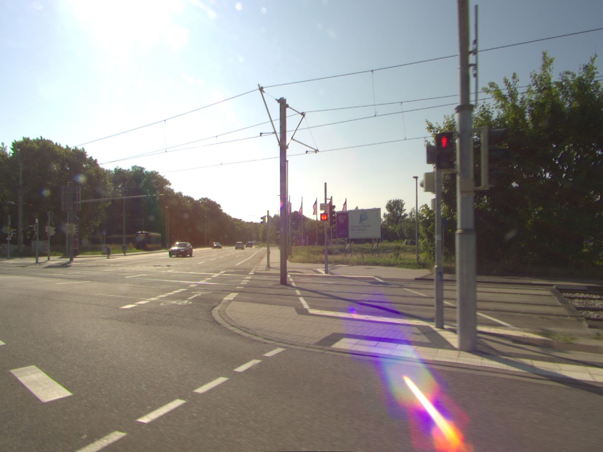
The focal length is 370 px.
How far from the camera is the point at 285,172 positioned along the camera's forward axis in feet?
49.6

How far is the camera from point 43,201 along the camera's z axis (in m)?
63.3

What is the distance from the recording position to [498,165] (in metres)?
5.43

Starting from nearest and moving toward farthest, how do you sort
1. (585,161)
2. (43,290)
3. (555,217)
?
(43,290) < (585,161) < (555,217)

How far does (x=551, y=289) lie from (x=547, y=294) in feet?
4.69

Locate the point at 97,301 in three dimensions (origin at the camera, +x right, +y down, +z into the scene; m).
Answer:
(-5.45, 1.96, 9.95)

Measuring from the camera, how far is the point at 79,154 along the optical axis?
235 ft

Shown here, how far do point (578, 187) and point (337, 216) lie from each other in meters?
39.5

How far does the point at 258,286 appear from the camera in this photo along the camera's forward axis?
14330 millimetres

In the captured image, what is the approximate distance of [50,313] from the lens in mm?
8243

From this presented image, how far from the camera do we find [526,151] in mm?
18423

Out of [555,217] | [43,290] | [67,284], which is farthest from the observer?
[555,217]

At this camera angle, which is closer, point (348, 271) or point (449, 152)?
point (449, 152)

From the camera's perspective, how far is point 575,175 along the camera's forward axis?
1847 cm

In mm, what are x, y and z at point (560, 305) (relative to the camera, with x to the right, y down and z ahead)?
(6855, 2022, 9604)

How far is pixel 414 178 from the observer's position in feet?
74.3

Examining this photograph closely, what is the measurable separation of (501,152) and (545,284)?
1179 centimetres

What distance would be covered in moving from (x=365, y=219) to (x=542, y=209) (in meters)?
31.8

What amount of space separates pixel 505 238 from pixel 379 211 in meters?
31.5

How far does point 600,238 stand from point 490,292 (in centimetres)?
1078

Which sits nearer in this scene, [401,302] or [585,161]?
[401,302]

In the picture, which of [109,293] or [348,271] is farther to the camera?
[348,271]

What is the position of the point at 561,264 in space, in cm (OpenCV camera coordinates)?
(1348, 195, 1884)
